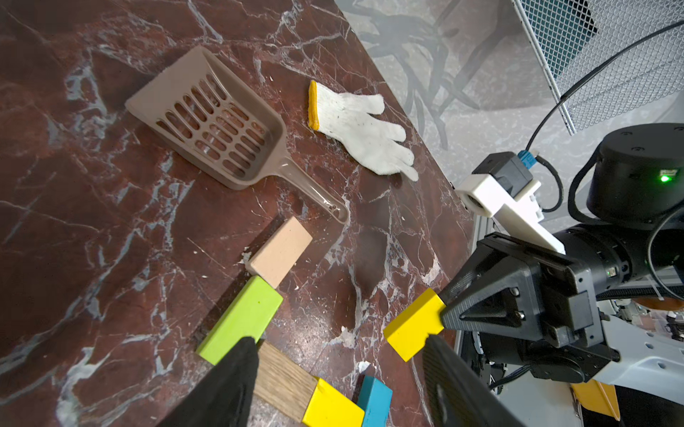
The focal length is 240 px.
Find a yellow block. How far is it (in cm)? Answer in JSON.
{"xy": [407, 331], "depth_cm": 21.6}
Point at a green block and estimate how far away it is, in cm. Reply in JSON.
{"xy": [245, 319], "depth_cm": 17.8}
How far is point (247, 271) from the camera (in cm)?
20.3
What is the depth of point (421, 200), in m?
0.421
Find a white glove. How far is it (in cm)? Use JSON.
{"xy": [340, 117], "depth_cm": 32.7}
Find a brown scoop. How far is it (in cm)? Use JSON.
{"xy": [207, 114], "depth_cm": 21.5}
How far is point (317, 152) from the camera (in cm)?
29.3
